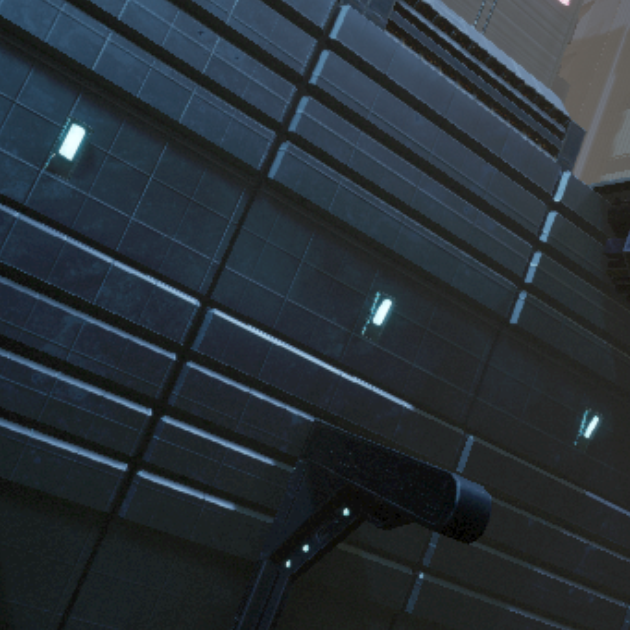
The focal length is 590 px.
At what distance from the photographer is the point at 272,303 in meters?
10.3

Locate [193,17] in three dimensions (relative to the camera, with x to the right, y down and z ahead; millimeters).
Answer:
(-2004, -4817, 9284)

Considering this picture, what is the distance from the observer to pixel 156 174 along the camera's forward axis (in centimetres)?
919

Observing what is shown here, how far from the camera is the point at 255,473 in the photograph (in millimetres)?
9972

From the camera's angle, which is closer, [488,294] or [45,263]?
[45,263]

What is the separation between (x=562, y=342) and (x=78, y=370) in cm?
995

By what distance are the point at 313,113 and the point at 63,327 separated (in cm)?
557

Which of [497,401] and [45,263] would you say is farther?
[497,401]

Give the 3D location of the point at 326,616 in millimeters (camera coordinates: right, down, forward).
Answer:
(125, 5461, 10979)

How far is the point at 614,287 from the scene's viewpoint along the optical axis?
46.3ft

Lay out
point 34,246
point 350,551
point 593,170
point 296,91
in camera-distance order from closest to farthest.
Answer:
1. point 34,246
2. point 296,91
3. point 350,551
4. point 593,170

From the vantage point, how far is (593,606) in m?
14.1

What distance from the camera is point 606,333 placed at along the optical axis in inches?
554

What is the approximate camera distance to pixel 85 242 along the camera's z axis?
8.87 metres

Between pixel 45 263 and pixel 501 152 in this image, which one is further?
pixel 501 152

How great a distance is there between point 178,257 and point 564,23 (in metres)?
27.2

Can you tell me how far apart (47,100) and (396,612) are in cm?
1086

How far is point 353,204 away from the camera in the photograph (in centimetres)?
1077

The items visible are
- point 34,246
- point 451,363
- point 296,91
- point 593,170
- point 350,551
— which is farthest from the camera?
point 593,170

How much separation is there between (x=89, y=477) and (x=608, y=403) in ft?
37.7

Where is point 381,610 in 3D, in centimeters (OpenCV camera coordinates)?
(117, 557, 1157)

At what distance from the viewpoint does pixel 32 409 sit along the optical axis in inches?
322

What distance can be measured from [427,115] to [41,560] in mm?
10272
